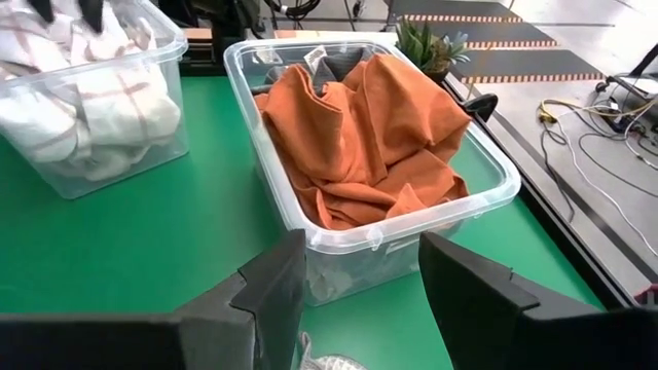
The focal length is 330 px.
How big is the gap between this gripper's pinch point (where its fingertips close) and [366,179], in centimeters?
18.3

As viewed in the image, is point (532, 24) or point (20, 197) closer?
point (20, 197)

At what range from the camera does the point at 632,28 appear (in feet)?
11.85

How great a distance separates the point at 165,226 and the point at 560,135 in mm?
2471

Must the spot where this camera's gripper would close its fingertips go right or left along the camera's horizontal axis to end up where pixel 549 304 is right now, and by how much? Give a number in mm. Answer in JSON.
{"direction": "right", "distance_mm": 28}

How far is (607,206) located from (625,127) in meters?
0.90

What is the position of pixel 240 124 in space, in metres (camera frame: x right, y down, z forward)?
(-0.136, -0.088, 0.484)

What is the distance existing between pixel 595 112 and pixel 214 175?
9.456 feet

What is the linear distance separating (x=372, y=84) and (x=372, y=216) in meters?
0.13

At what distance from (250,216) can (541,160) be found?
80.72 inches

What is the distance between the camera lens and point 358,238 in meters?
0.20

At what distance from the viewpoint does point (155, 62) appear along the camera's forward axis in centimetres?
31.2

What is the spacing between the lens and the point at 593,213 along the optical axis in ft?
5.58

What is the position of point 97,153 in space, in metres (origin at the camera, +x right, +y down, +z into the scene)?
(-0.241, -0.033, 0.335)

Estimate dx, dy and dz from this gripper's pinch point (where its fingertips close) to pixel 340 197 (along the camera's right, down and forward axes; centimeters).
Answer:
(-0.5, -0.9, 16.0)

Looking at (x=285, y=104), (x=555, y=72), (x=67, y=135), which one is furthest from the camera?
(x=555, y=72)

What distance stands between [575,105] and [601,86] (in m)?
0.44

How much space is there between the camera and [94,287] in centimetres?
30.2

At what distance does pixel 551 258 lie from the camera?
398mm

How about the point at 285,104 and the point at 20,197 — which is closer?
the point at 285,104

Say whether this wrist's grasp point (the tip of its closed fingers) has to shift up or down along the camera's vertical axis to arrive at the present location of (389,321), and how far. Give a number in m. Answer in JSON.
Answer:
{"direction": "down", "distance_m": 0.112}

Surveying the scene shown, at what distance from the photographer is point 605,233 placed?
1.61 metres

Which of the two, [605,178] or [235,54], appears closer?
[235,54]

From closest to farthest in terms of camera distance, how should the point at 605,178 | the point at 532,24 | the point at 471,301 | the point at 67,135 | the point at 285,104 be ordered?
the point at 471,301
the point at 285,104
the point at 67,135
the point at 605,178
the point at 532,24

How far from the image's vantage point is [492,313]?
6.4 centimetres

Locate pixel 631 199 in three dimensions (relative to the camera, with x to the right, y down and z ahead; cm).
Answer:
(163.7, 7.9, 180.2)

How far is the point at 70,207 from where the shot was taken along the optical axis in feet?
1.16
